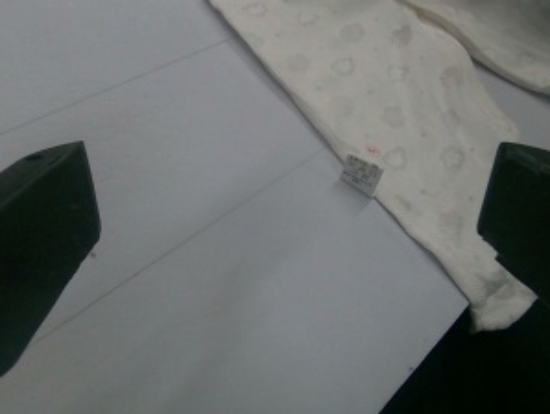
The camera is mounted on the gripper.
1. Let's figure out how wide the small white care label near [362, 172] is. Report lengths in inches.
0.7 in
